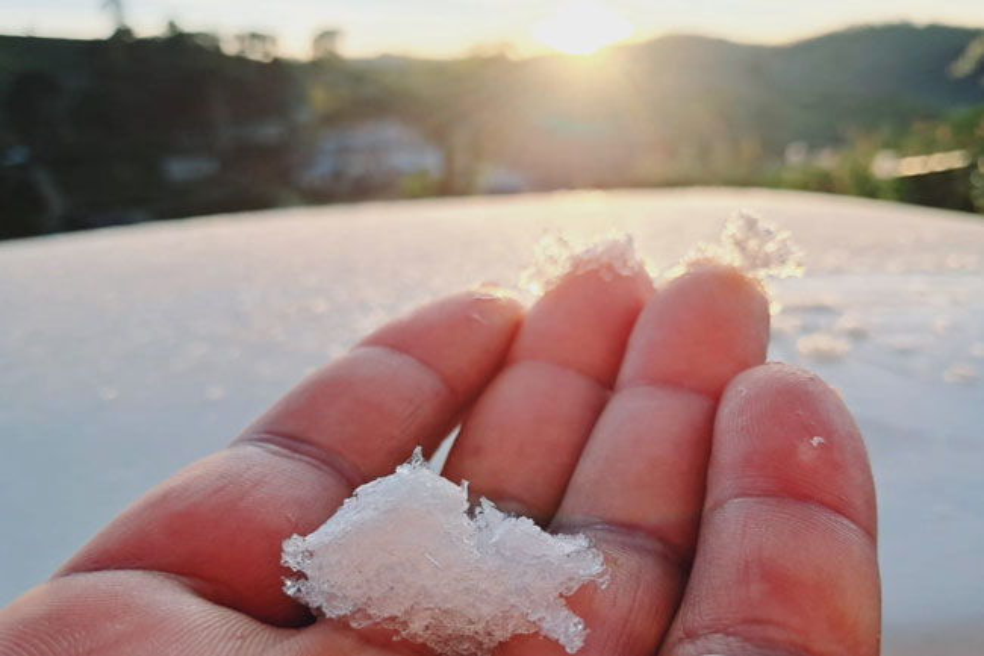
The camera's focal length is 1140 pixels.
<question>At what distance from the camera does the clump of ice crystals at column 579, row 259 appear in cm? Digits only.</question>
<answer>13.8</answer>
